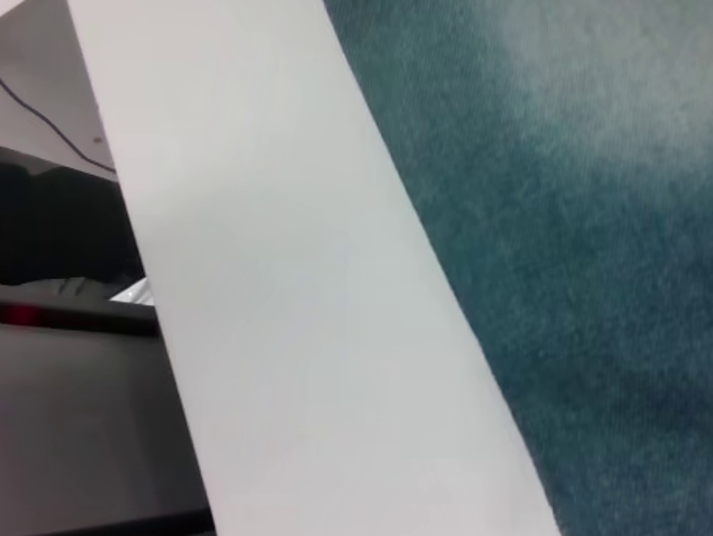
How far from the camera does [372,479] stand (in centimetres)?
25.0

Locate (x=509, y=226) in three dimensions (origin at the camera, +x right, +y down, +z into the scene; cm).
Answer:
(3.9, -1.1, 23.8)

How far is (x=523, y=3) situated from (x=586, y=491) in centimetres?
12.4

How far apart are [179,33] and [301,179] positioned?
2.80 inches

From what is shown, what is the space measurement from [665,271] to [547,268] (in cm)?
2.9

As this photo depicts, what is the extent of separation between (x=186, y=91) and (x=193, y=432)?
106 millimetres

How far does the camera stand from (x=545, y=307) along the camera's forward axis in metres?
0.231

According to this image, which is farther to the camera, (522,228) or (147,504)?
(147,504)

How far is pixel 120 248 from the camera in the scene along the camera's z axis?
3.912 feet

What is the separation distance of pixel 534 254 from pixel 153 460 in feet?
1.549

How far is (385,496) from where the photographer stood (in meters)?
0.248

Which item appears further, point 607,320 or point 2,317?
point 2,317

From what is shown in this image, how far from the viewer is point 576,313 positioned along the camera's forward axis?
0.743 feet

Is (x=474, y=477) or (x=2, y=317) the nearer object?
(x=474, y=477)

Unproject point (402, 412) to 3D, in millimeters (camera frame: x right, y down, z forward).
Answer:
(12, 38, 249)

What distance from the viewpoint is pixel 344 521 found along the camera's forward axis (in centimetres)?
25.3

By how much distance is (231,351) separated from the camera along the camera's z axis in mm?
278

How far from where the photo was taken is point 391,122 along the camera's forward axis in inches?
10.21

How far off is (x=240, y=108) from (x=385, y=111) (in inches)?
2.04

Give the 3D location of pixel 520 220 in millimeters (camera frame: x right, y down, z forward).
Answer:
(42, -12, 237)

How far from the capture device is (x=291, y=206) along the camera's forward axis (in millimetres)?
274
